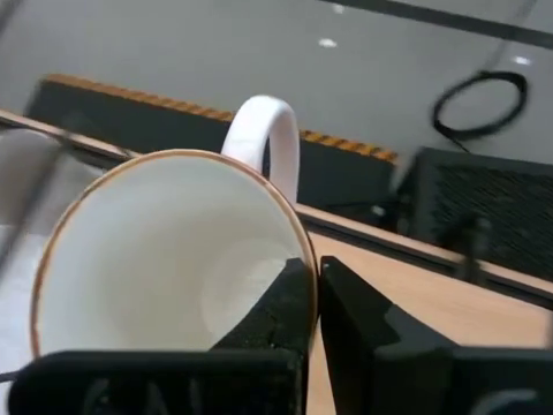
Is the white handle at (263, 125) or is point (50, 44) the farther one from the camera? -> Point (50, 44).
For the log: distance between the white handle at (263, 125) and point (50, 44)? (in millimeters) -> 1908 mm.
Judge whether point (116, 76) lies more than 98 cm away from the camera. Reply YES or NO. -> YES.
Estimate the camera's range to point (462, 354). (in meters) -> 0.035 m.
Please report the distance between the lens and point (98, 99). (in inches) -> 58.2 in.
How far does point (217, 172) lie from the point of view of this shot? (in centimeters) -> 11.9 cm.
